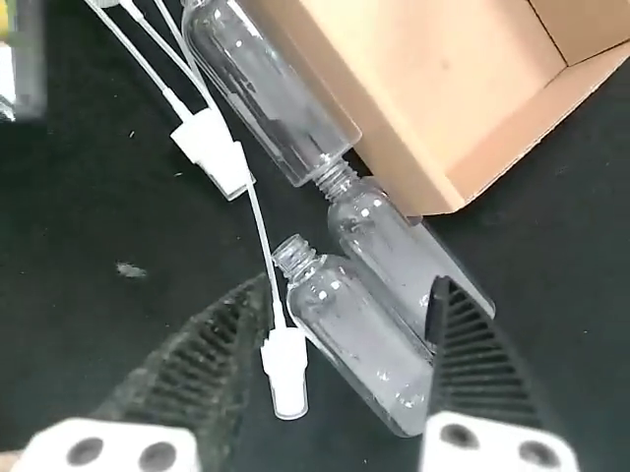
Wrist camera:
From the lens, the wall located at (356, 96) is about 19.2 cm away.
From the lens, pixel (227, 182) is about 20.9 cm away.
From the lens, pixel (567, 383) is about 27.9 cm away.
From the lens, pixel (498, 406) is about 8.5 cm away.
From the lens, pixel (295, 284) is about 21.1 cm away.
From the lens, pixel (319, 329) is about 21.4 cm away.
